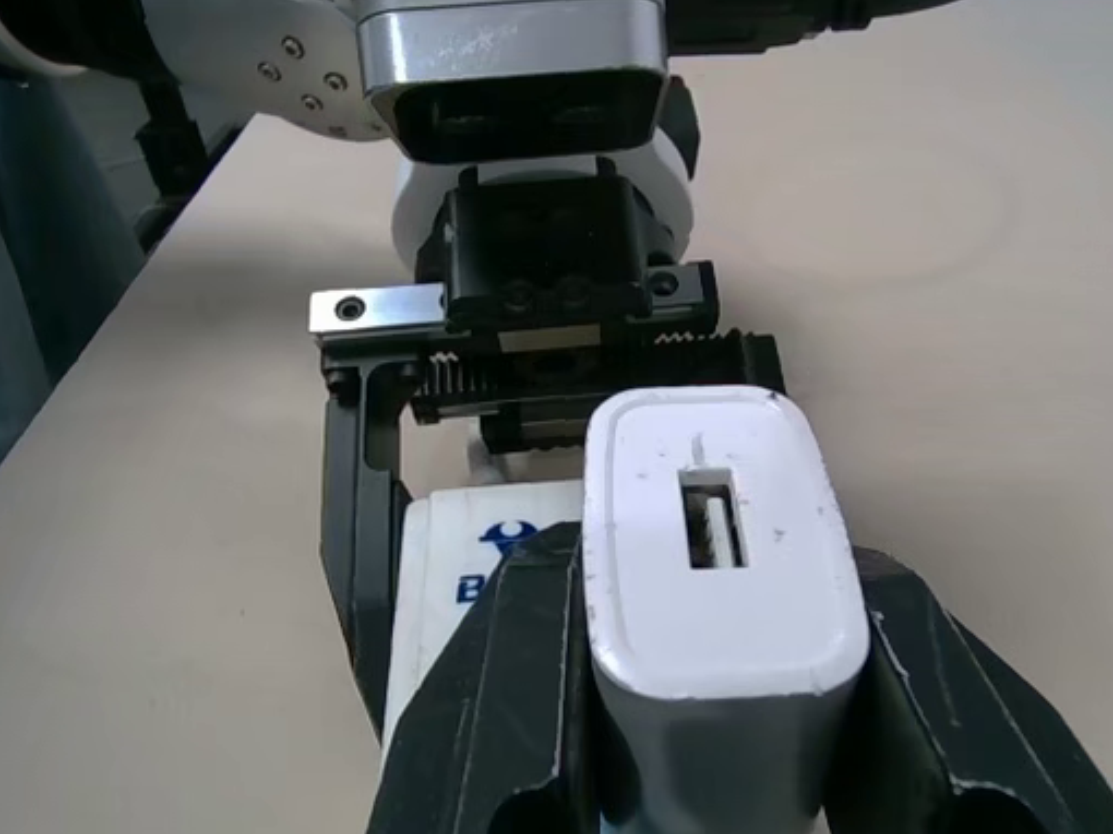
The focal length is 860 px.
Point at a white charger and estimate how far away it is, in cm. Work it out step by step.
Pixel: (714, 562)
Endpoints: (595, 663), (867, 645)
Apparent span = √((867 − 595)² + (663 − 645)²) = 273 px
Real span ≈ 2.2 cm
Distance from the camera = focal length × real span / apparent span = 860 × 2.2 / 273 = 6.9 cm
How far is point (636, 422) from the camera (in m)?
0.086
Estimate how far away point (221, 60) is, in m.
0.227
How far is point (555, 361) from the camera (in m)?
0.172
